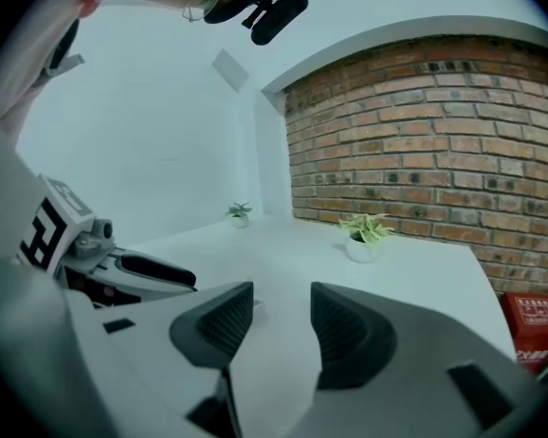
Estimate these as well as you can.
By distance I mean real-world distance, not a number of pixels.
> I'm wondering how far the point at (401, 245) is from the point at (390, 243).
Somewhere around 1.0 inches.
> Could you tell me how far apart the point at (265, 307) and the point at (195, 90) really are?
My estimate is 36.1 inches.
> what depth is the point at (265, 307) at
About 6.7 inches from the camera.
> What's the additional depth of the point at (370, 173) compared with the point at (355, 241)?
Roughly 9.7 inches.
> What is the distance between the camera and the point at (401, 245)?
Roughly 9.9 inches from the viewpoint.
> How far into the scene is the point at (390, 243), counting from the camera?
Close to 10.6 inches.
